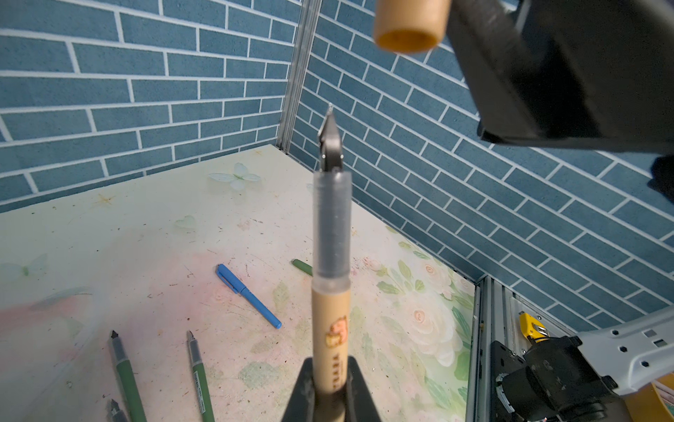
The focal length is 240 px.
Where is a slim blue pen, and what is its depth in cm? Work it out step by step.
Pixel: (225, 274)
Endpoints: (217, 267), (280, 327)
Span in pixels = √((280 - 217)² + (327 - 267)²) = 87 px
Actual span ≈ 13.4 cm
Distance from the camera = focal length × actual span / span in pixels = 240 × 13.4 / 87 = 37.0 cm
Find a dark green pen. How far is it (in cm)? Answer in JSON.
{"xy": [197, 365], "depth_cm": 28.2}
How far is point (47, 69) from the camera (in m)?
0.302
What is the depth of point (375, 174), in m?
0.679
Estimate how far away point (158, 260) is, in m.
0.361
